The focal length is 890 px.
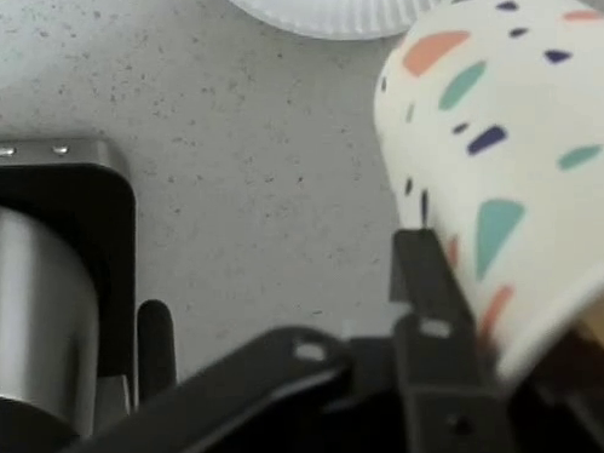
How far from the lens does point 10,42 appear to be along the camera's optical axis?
47.5 cm

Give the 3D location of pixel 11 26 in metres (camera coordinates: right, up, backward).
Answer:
(-0.157, 0.108, -0.469)

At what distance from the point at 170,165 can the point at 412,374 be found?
44.7cm

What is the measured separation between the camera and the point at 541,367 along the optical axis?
4.77 inches

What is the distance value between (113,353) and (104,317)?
0.082ft

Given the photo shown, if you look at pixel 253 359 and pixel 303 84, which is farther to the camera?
pixel 303 84

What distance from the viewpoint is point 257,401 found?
4.29 inches

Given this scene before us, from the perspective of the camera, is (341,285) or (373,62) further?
(341,285)

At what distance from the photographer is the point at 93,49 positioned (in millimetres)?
489

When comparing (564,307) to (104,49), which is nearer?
(564,307)

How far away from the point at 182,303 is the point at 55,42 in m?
0.213

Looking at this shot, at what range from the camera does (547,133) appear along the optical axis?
0.149 m

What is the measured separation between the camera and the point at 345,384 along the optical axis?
0.399ft

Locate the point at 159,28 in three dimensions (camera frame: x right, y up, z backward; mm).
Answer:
(-80, 111, -491)

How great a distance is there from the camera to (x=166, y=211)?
56.8 centimetres

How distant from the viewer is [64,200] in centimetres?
50.0

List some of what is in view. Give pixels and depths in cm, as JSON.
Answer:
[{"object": "cup wall", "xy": [577, 108], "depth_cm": 15.1}]
